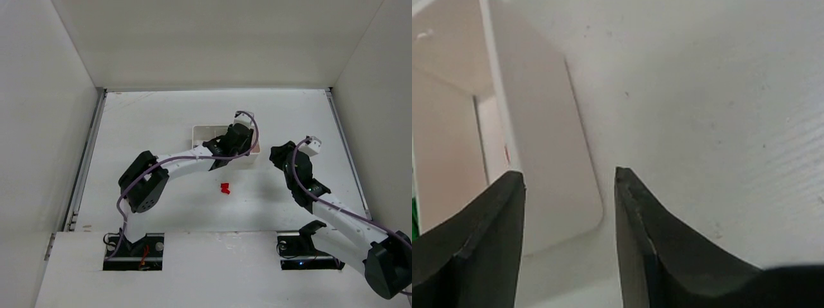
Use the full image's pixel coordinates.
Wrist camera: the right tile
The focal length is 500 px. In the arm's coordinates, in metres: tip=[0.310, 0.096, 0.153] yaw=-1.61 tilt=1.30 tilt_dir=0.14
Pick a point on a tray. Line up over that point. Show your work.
Tray: pixel (540, 126)
Where the gripper would land: (719, 231)
Error right in the picture ~ -0.062 m
Error up in the picture ~ 0.049 m
Picture right, in the arm's axes = (cos(yaw), sin(yaw)) = (cos(-1.61), sin(-1.61)) = (-0.039, -0.999)
Picture up, in the arm's axes = (-sin(yaw), cos(yaw)) = (0.999, -0.039)
Move = error right * picture right + error up * picture up = -0.062 * (-0.039, -0.999) + 0.049 * (0.999, -0.039) = (0.051, 0.060) m
New position = tip + move = (0.310, 0.096) + (0.051, 0.060) = (0.361, 0.156) m
Distance to move = sqrt(0.051**2 + 0.060**2) = 0.079 m
Already lined up (within 0.02 m)? 0.079 >= 0.02, so no
